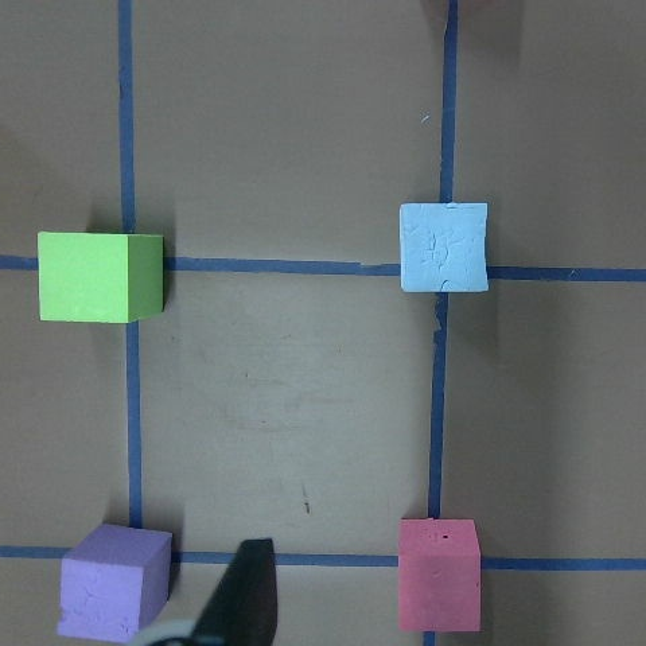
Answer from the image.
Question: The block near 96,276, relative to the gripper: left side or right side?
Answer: left

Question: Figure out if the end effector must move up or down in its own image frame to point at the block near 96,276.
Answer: up

